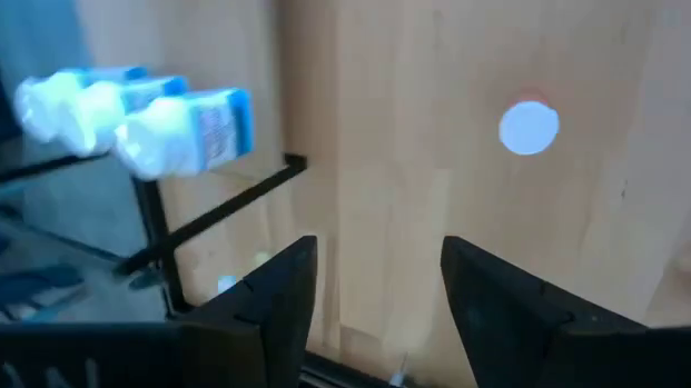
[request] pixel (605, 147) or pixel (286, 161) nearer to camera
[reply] pixel (605, 147)
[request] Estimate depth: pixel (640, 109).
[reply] approx. 8.0 in
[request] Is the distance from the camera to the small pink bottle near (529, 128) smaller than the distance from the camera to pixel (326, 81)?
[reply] yes
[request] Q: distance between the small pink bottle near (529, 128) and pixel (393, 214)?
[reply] approx. 5.6 in
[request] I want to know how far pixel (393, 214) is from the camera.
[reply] approx. 11.9 in
